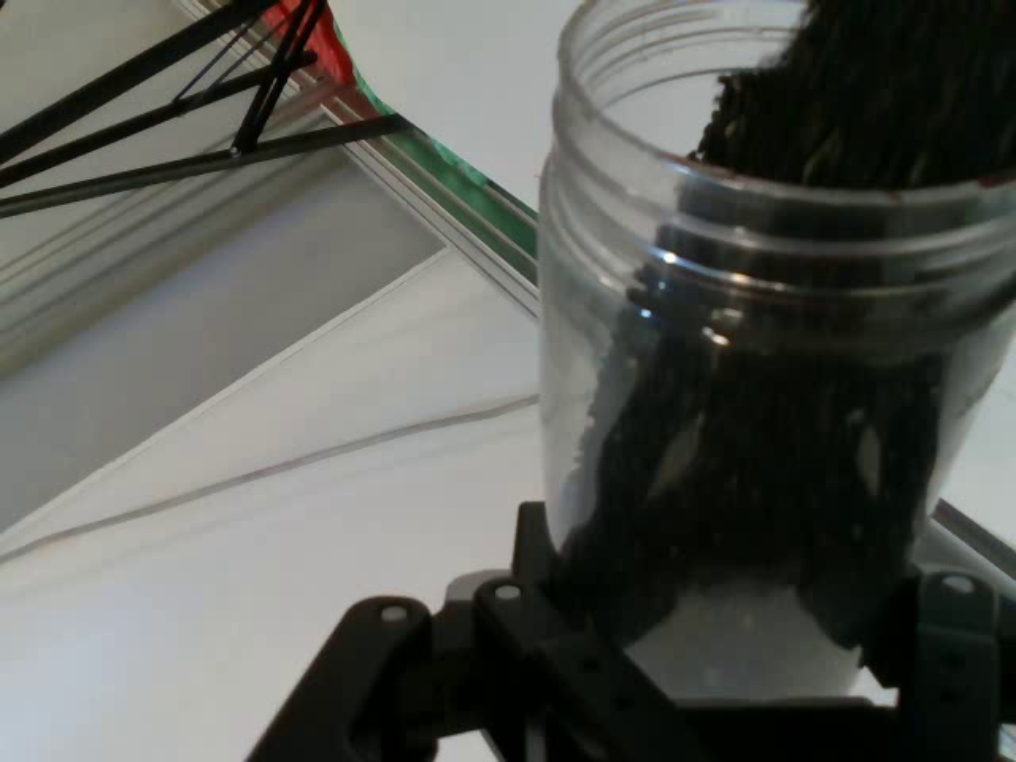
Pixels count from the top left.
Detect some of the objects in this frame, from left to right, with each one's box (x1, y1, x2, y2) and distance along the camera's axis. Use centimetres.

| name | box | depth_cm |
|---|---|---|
| black metal frame | [0, 0, 408, 219] | 94.5 |
| red cloth | [264, 0, 354, 84] | 107.5 |

